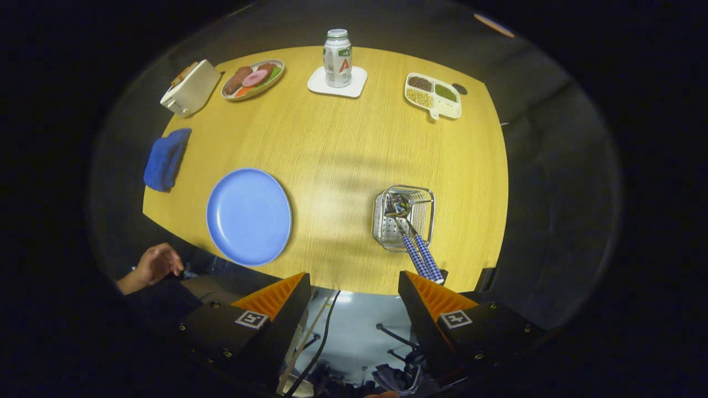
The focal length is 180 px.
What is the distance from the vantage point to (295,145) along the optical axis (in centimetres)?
33.4

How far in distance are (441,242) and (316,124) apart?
388 mm

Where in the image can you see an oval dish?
(254, 79)

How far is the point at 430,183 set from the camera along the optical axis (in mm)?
352

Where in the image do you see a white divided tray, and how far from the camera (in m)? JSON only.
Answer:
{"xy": [434, 95], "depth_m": 0.354}

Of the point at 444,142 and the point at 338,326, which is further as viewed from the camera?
the point at 338,326

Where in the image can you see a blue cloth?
[165,158]

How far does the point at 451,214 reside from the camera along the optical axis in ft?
1.164

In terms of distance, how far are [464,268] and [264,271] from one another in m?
0.450

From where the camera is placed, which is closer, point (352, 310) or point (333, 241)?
point (333, 241)

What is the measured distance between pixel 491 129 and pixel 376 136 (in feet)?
1.191

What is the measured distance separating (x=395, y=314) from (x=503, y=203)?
1306 millimetres

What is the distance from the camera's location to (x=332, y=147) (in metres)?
0.339

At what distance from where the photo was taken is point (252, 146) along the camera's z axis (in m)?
0.327

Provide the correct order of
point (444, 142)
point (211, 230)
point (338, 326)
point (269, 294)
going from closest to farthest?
point (269, 294), point (211, 230), point (444, 142), point (338, 326)

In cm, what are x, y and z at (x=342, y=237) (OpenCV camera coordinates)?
(-3.2, 6.7, 33.3)

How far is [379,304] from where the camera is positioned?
1188 millimetres

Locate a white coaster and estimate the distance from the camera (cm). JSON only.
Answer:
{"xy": [355, 83], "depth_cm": 34.2}

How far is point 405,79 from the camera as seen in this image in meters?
0.357

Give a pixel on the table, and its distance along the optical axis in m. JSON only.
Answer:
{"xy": [332, 149], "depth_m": 0.339}

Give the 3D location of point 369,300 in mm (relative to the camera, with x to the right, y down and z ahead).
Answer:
(79, 808, 1187)

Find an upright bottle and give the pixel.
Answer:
(337, 51)

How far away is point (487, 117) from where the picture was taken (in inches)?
14.85
